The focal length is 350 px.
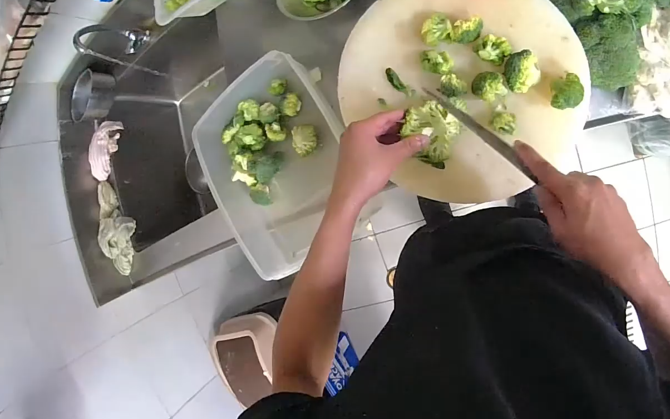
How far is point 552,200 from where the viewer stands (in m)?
0.287

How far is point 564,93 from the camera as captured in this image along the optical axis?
1.137ft

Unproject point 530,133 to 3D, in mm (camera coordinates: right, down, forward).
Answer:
(749, -318, 1178)

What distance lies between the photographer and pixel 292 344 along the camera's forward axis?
0.374 metres

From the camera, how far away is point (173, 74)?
114.3cm

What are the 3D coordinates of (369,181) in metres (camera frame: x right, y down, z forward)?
(0.037, -0.031, 0.376)

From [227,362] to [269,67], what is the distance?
929 mm

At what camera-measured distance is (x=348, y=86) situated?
1.602 feet

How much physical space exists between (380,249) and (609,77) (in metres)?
1.112

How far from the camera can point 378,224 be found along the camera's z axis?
1423mm

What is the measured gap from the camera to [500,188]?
16.87 inches

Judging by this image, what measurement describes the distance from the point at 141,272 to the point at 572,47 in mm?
1135

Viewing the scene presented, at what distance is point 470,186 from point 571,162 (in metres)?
1.044

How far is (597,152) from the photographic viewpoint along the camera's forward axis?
1.069 meters

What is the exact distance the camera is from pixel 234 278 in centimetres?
136.8

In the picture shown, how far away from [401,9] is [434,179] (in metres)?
0.269

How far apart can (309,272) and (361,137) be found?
0.526 feet

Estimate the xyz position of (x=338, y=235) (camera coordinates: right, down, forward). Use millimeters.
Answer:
(4, 28, 377)
